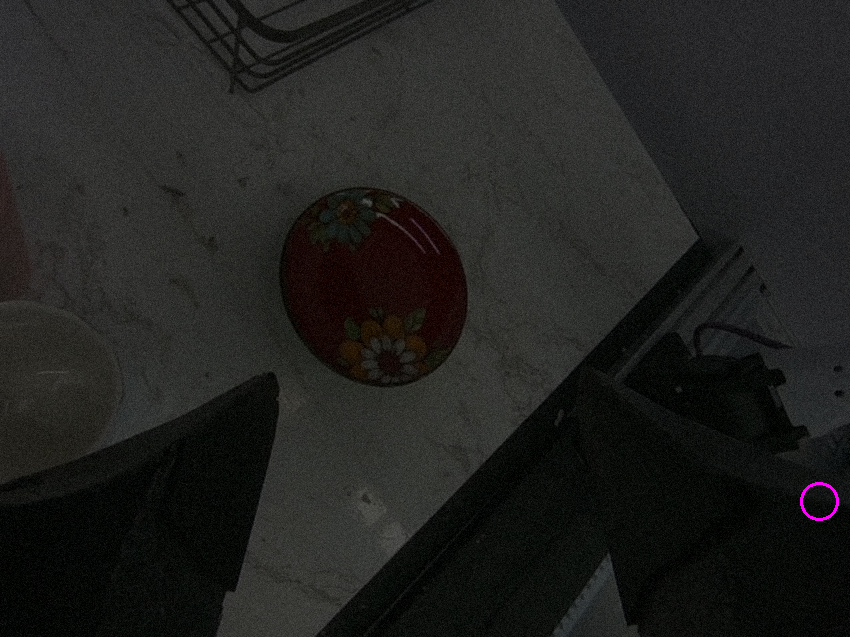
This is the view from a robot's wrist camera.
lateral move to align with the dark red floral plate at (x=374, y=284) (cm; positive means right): -4.5
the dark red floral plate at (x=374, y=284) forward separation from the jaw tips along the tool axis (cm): 20.6
